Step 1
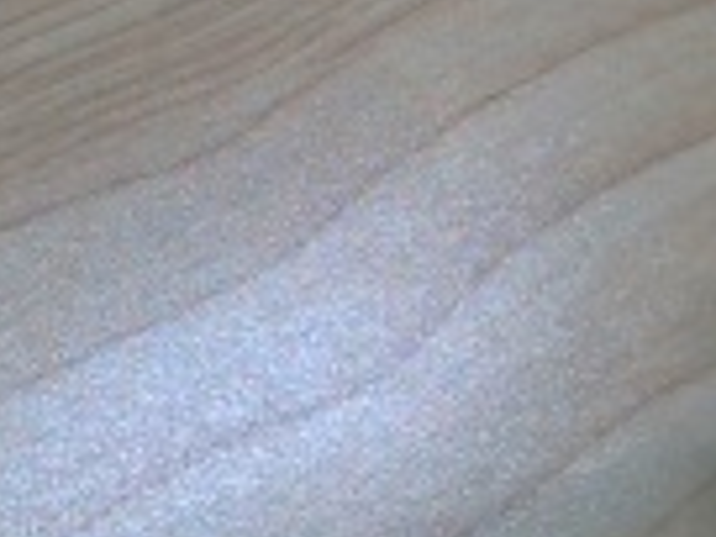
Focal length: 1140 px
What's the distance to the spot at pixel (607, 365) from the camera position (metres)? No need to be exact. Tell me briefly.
0.11 meters, roughly.
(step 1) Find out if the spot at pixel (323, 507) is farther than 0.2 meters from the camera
no
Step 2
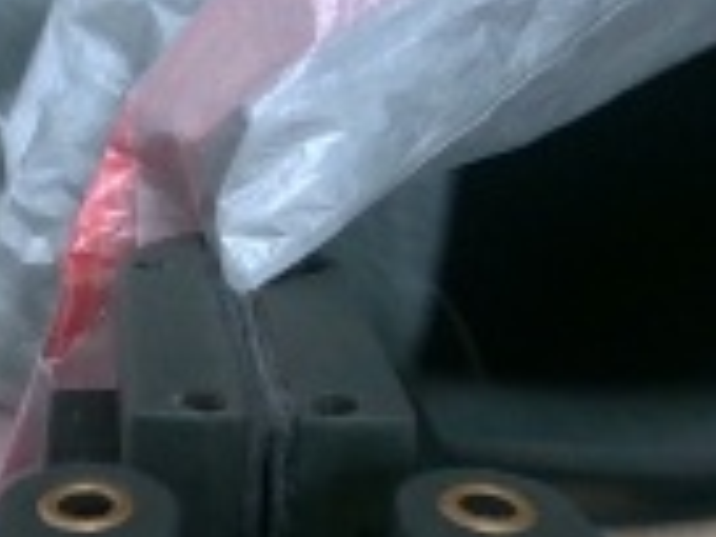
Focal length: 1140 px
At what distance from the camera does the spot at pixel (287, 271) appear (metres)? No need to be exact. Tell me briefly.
It's roughly 0.12 meters from the lens.
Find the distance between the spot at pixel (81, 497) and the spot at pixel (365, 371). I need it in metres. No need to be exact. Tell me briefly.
Looks like 0.03 meters.
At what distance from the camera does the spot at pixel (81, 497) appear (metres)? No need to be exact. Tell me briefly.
0.08 meters or so.
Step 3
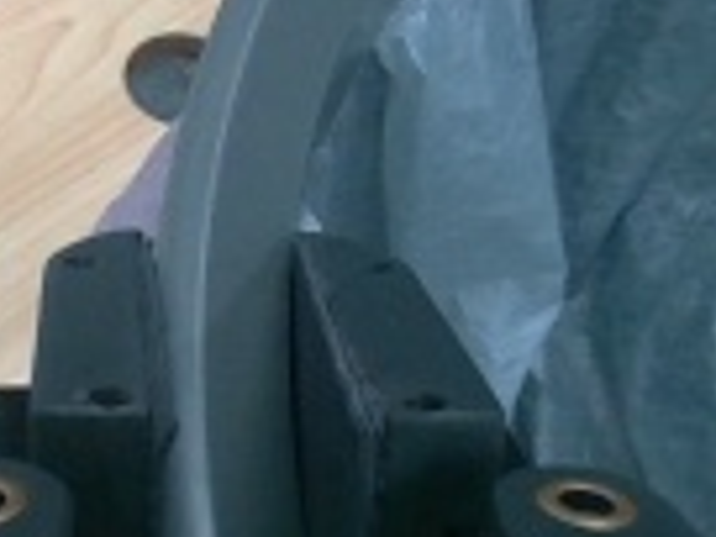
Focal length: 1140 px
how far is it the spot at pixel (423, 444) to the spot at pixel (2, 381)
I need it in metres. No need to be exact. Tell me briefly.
About 0.33 meters.
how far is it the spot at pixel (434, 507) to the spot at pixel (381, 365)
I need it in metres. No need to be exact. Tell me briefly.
0.01 meters or so.
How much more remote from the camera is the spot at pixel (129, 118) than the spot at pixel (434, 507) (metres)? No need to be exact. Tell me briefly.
About 0.38 meters.
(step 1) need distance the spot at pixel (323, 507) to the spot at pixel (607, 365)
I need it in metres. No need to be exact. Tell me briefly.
Around 0.03 meters.
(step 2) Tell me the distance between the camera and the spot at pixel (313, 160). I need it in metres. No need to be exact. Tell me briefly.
It's roughly 0.12 meters from the lens.
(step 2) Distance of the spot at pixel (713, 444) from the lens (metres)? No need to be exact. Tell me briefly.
Close to 0.12 meters.
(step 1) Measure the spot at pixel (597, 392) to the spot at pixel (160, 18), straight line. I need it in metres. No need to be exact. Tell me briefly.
I get 0.06 meters.
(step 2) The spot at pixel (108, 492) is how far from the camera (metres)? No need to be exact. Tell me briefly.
It's 0.08 meters away.
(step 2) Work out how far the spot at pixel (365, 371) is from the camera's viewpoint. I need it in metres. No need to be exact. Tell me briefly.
Roughly 0.10 meters.
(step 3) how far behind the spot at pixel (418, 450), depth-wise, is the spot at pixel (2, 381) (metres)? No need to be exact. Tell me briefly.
0.30 meters farther.
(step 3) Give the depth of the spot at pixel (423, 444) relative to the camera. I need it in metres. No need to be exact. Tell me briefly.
It's about 0.08 meters away.
